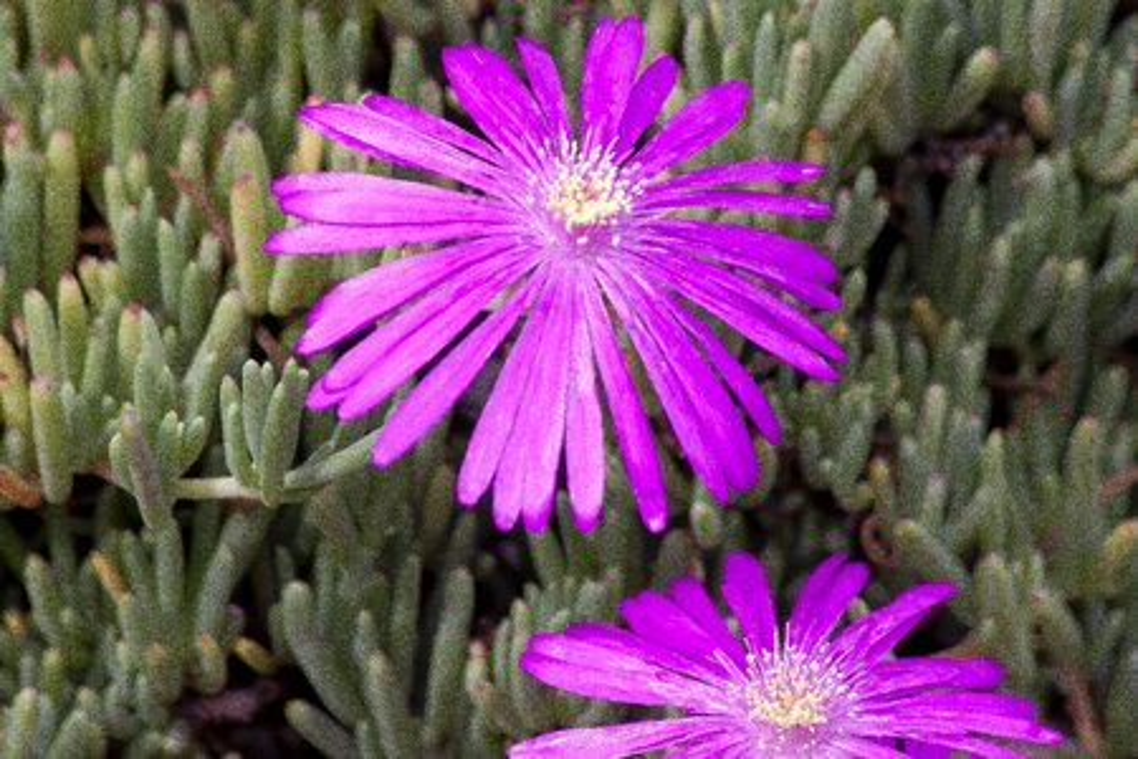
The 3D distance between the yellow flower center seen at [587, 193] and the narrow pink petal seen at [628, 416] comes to 1 in.
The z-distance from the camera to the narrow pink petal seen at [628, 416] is 8 in.
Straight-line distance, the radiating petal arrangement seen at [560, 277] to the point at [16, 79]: 3 in.
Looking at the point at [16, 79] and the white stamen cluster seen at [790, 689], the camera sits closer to the white stamen cluster seen at [790, 689].
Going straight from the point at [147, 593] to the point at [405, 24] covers 3 in.
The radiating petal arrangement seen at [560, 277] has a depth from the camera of 9 in.
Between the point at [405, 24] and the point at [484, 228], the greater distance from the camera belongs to the point at [405, 24].
